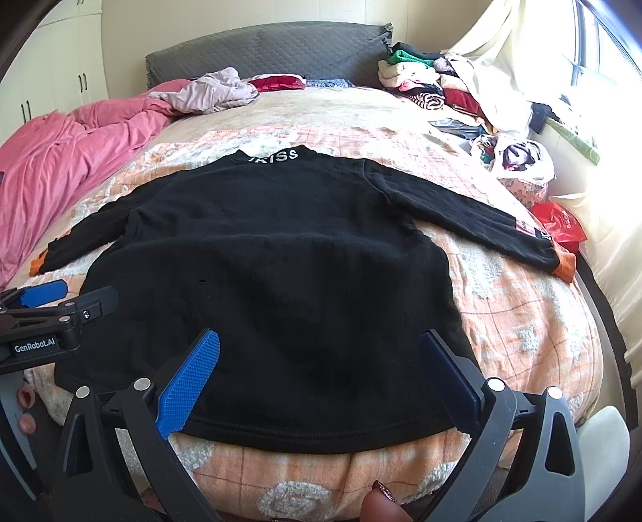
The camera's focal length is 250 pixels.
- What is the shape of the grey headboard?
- A wide, low rectangle
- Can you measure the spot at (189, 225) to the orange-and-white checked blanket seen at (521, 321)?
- 415 mm
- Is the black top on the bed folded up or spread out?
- It is spread out flat on the bed.
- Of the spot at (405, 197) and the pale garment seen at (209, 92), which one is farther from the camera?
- The pale garment seen at (209, 92)
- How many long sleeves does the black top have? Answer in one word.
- Two
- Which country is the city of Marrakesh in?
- Morocco
